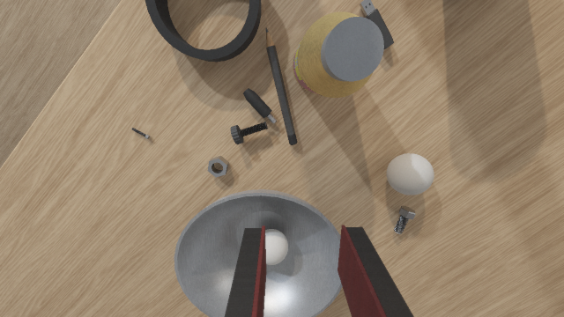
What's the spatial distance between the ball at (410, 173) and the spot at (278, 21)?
Roughly 187 millimeters.
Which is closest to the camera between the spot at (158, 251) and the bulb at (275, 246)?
The bulb at (275, 246).
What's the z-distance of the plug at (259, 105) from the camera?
Roughly 223 millimeters.
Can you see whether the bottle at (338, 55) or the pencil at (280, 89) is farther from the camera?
The pencil.
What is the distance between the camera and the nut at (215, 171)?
Roughly 250 millimeters.
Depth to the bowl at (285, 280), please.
Roughly 284 millimeters.
